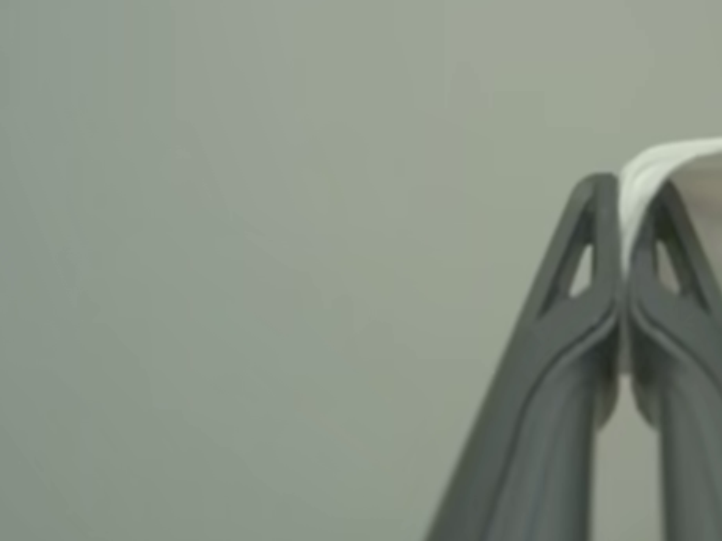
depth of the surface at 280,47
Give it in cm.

Around 36.3cm.

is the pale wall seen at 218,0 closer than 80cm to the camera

yes

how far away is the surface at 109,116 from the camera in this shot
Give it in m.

About 0.382m.

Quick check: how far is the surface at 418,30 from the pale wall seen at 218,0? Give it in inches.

Straight line: 3.5in.

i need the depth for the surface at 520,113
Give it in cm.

It's about 35.7cm away.

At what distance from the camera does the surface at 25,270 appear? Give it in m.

Looks like 0.402m.

